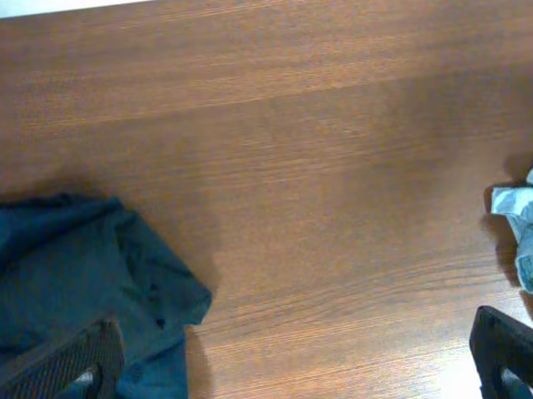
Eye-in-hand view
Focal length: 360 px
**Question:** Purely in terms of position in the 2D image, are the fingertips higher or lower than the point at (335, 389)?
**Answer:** higher

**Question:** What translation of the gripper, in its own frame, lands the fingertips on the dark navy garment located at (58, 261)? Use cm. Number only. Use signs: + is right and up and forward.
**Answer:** (-22.3, -12.4, 20.0)

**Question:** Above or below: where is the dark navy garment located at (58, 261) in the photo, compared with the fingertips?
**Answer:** above

